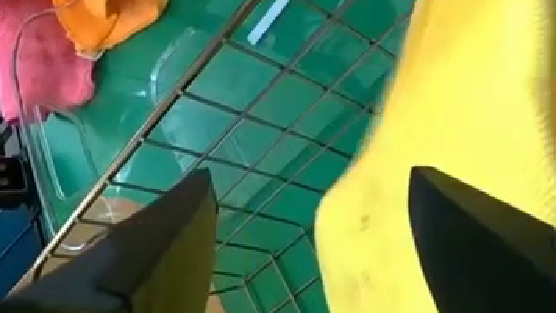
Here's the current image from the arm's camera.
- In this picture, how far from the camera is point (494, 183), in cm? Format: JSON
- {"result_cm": 16.5}
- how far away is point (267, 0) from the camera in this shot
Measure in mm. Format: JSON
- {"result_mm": 329}
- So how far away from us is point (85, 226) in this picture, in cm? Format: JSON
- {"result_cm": 23.6}
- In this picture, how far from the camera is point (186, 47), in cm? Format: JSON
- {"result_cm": 37.9}
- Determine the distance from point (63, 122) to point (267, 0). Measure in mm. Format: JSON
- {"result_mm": 263}
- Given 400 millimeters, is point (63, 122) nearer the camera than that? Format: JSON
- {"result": false}
